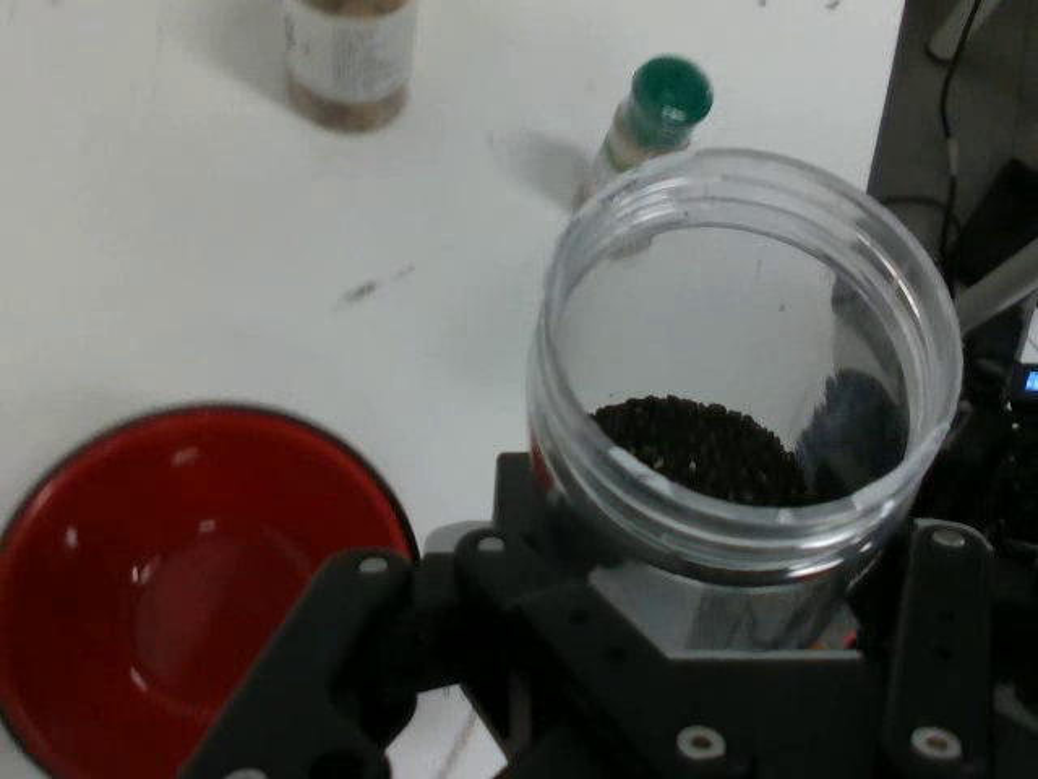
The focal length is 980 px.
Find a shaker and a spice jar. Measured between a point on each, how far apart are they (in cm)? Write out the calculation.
Shaker: at (657, 111), depth: about 42.9 cm
Spice jar: at (344, 62), depth: about 45.8 cm
Offset across the image: about 14.4 cm
Depth offset = 45.8 - 42.9 = 2.9 cm
Straight-line distance = sqrt(offset across the image^2 + depth offset^2) = sqrt(14.4^2 + 2.9^2) = 14.7 cm
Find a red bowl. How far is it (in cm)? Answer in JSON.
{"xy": [180, 568], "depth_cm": 41.5}
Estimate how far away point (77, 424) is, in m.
0.437
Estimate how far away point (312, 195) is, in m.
0.497
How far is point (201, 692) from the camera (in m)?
0.404
